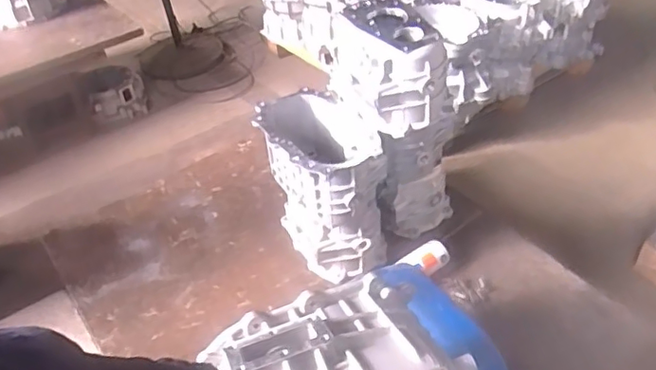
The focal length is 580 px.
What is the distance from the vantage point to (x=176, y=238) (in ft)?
4.68

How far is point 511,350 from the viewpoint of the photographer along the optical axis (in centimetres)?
115.5

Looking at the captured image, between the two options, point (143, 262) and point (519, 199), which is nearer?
point (143, 262)

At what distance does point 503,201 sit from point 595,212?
34.3 cm

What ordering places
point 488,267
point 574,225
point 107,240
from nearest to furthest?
point 488,267
point 107,240
point 574,225

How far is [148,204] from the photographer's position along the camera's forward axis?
1.53 metres

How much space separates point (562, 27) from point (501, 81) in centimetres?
41.1

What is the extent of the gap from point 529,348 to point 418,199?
39.7 cm

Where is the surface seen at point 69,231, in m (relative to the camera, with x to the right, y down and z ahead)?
(-0.660, 0.120, 1.476)

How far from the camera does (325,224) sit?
3.935 feet

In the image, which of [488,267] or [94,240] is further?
[94,240]

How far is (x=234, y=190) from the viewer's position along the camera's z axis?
62.83 inches

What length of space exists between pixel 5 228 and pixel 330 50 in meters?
1.74

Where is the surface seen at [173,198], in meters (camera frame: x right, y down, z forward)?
(-0.414, 0.037, 1.553)

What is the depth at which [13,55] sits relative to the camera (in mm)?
2543

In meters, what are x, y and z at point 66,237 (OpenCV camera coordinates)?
(-0.654, 0.132, 1.447)

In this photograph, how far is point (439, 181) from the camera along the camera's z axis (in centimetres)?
132.6

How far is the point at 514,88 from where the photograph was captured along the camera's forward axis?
259.7 cm

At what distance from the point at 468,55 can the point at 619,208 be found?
828mm

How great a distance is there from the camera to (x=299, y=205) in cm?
121.6

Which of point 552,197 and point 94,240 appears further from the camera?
point 552,197

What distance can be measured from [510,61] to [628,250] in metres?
0.92

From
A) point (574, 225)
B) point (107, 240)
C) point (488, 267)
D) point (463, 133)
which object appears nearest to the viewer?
point (488, 267)
